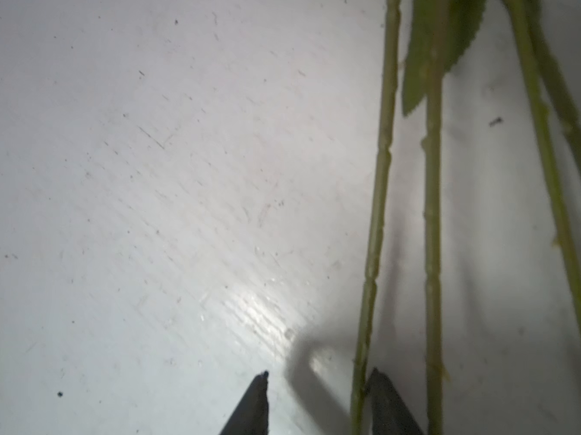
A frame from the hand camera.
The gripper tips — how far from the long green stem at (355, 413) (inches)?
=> about 0.7in
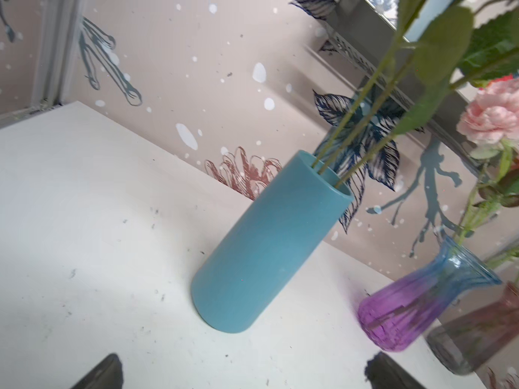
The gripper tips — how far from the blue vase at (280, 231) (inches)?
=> about 6.5in
